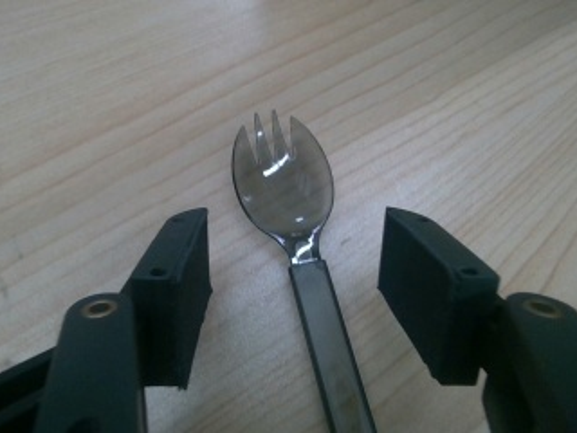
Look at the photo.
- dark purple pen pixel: dark purple pen not found
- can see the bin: no
